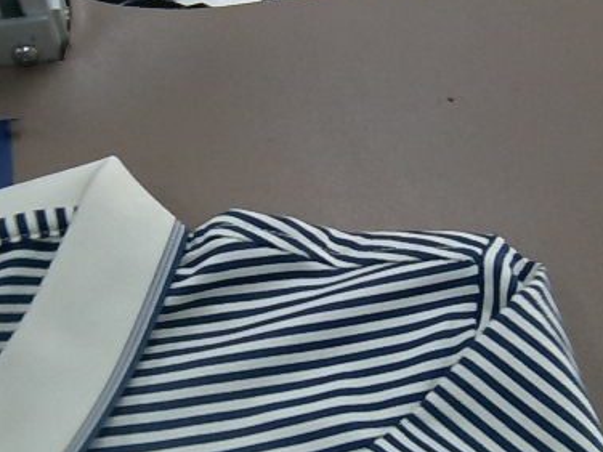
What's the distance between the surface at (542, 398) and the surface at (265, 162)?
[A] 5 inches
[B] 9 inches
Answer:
[A] 5 inches
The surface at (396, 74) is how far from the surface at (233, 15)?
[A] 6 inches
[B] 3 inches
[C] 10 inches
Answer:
[B] 3 inches
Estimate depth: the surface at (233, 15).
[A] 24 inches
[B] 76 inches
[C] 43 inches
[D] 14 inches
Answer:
[D] 14 inches
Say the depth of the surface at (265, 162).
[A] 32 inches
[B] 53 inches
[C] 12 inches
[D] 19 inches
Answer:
[C] 12 inches
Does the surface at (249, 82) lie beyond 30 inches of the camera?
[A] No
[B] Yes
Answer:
[A] No
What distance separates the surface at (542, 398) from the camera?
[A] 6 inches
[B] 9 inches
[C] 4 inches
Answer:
[B] 9 inches
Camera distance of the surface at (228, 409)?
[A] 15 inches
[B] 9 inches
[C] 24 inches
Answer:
[B] 9 inches
